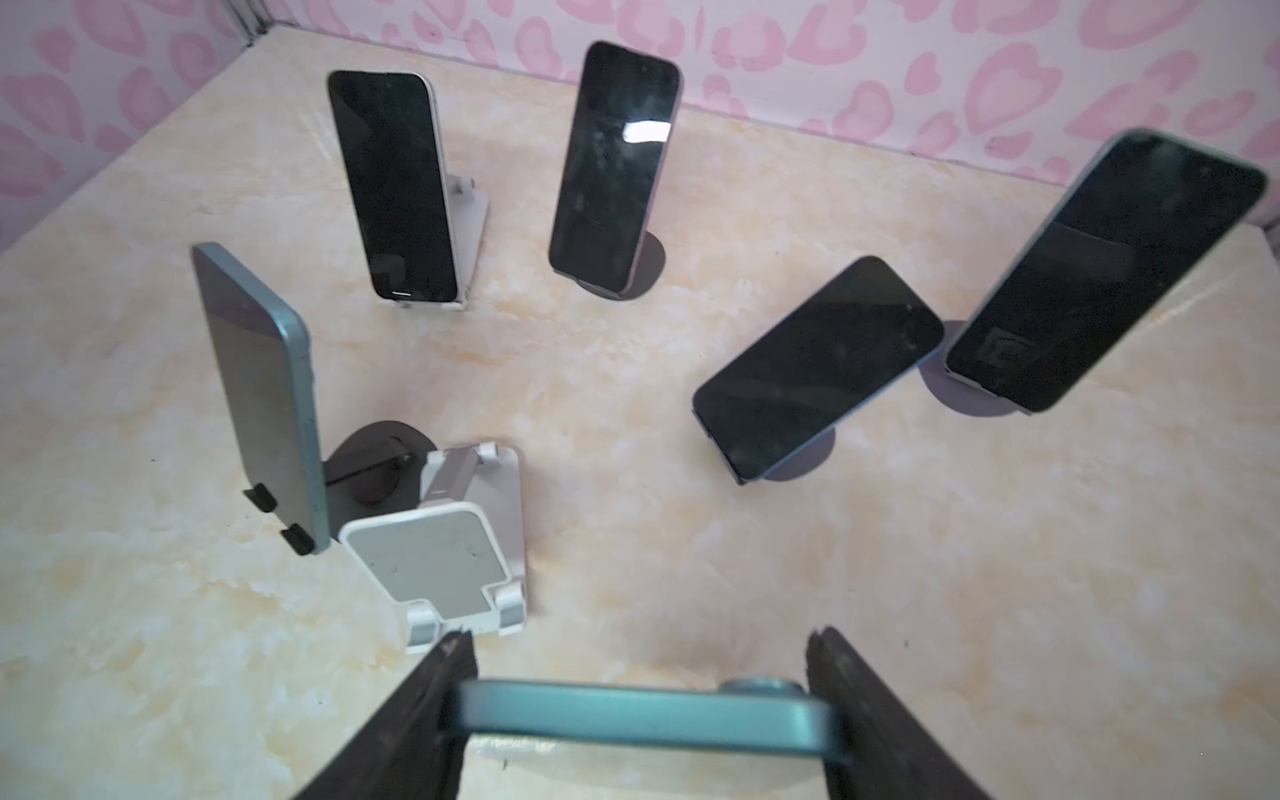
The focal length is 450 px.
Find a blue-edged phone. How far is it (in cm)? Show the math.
Pixel: (864, 329)
Edge pixels: (780, 322), (848, 413)
Apparent span = √((848 - 780)² + (413 - 322)²) = 114 px
True span ≈ 6.9 cm
Distance = focal length × true span / apparent span = 450 × 6.9 / 114 = 27.2 cm
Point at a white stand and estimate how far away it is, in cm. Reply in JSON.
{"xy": [442, 554], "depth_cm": 22.6}
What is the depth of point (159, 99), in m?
0.544
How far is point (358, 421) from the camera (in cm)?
33.3
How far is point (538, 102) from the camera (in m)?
0.503
